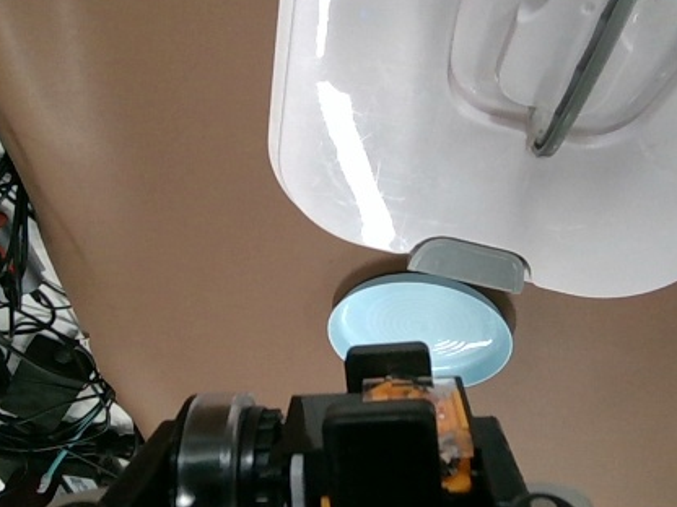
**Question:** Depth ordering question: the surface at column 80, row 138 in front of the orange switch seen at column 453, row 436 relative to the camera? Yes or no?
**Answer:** no

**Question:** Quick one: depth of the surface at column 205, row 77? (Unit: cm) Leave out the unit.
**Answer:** 46.9

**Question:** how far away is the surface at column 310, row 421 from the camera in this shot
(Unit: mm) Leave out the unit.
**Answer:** 144

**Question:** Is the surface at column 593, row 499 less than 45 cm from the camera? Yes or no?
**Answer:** no

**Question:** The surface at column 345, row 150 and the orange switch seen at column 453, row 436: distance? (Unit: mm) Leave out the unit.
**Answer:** 189

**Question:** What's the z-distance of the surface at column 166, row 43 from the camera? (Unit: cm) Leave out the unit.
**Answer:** 45.3

